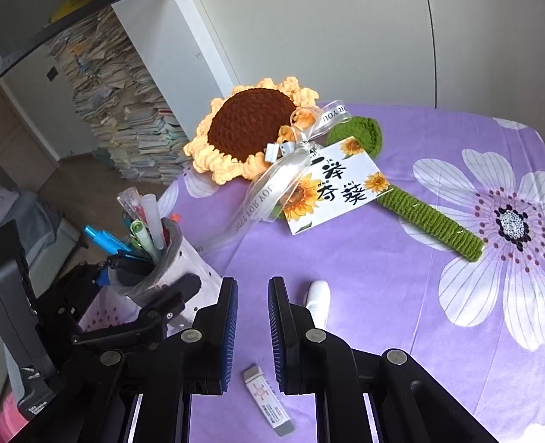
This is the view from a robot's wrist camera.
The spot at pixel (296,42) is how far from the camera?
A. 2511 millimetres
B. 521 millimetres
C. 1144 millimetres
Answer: B. 521 millimetres
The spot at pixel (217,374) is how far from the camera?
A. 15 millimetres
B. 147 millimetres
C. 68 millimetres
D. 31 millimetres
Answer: C. 68 millimetres
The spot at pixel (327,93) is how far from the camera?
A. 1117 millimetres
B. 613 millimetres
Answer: B. 613 millimetres
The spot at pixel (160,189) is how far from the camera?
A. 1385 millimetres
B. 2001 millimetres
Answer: A. 1385 millimetres
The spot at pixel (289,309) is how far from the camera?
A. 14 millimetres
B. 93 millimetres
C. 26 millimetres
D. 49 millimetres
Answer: B. 93 millimetres
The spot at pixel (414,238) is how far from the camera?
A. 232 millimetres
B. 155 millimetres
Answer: A. 232 millimetres
